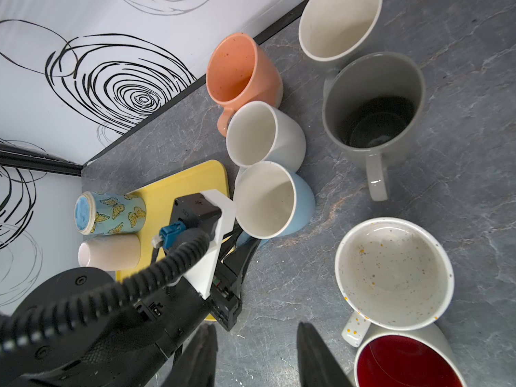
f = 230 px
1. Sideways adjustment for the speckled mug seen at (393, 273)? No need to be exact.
Around 17cm to the right.
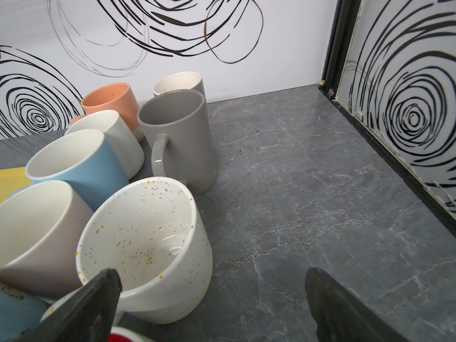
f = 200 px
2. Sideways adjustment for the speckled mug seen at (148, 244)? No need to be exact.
Around 7cm to the left.
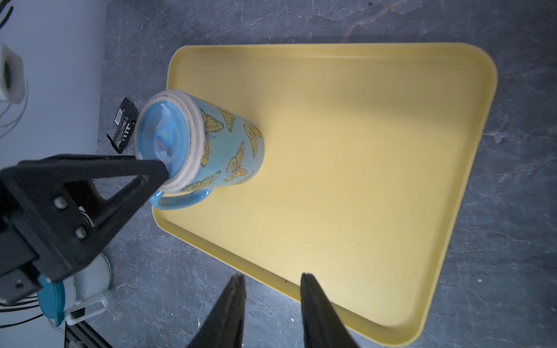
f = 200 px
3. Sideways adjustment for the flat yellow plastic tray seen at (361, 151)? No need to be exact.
Around 10cm to the right.
